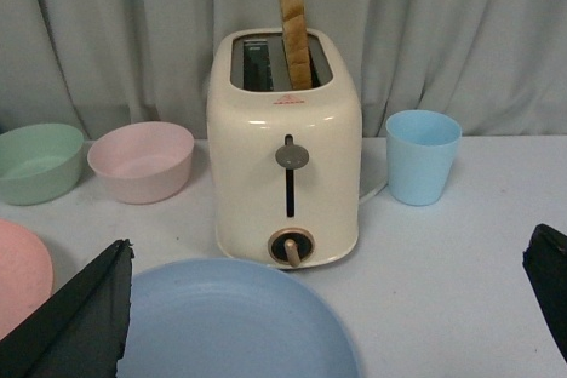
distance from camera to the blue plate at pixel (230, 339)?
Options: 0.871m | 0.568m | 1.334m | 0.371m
0.371m
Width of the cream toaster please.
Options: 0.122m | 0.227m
0.122m
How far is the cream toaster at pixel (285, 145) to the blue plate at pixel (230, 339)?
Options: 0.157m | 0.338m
0.157m
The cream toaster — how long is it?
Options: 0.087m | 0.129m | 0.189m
0.189m
